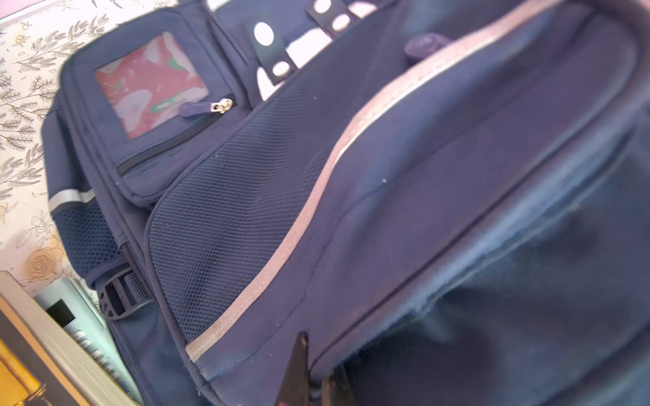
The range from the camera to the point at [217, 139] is 18.8 cm.
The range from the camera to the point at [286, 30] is 21.8 cm.
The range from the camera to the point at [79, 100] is 19.0 cm.
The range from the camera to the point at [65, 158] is 20.6 cm.
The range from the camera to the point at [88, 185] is 19.8 cm.
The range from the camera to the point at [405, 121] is 7.6 cm.
